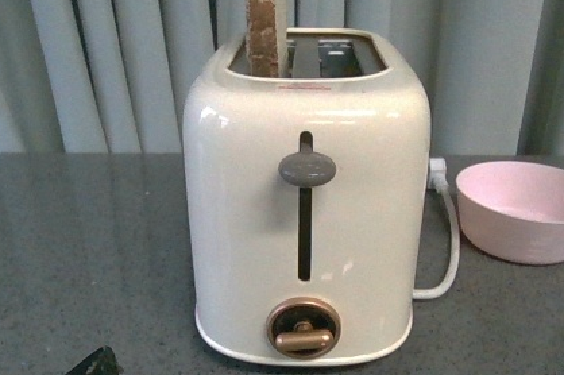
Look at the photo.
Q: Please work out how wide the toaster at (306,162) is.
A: About 11.7 centimetres
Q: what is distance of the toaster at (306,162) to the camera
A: About 22.4 centimetres
